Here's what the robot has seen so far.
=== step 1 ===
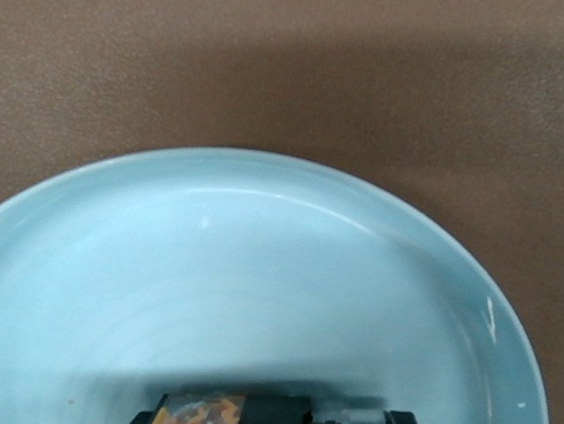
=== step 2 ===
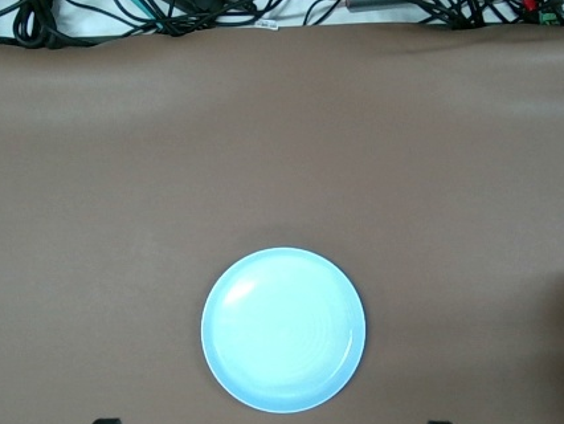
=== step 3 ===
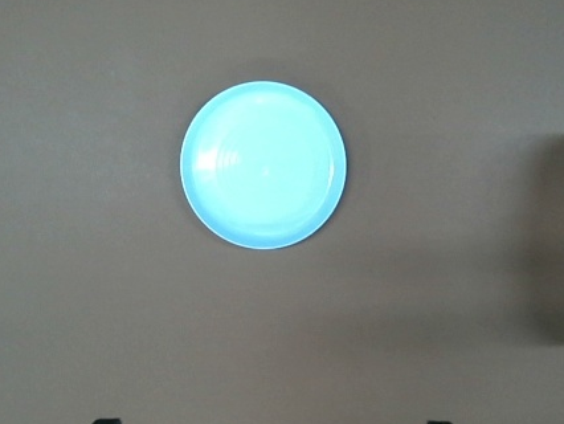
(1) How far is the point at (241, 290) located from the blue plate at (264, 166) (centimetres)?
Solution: 14.8 cm
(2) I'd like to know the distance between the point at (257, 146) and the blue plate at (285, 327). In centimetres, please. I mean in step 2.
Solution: 21.9 cm
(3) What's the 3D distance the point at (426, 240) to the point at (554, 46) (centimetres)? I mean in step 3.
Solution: 26.9 cm
